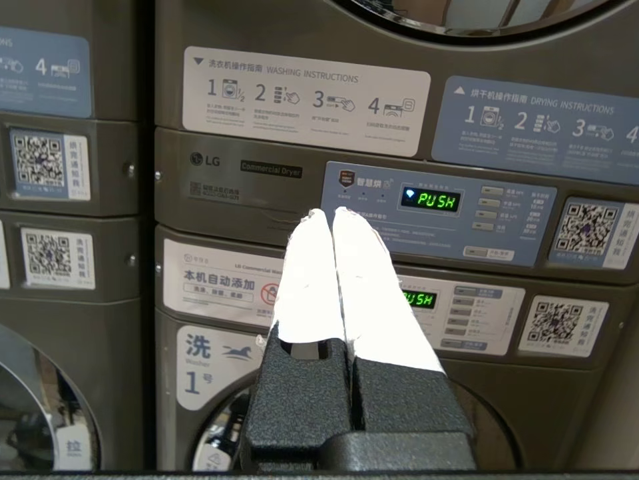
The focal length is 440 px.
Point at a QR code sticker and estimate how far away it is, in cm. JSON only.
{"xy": [584, 232], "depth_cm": 54.7}
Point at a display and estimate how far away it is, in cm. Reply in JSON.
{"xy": [422, 199], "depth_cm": 53.1}
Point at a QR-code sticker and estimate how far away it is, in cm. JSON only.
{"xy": [564, 322], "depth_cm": 59.6}
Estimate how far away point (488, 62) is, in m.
0.476
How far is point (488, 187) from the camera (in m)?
0.521
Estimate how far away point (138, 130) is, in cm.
58.7
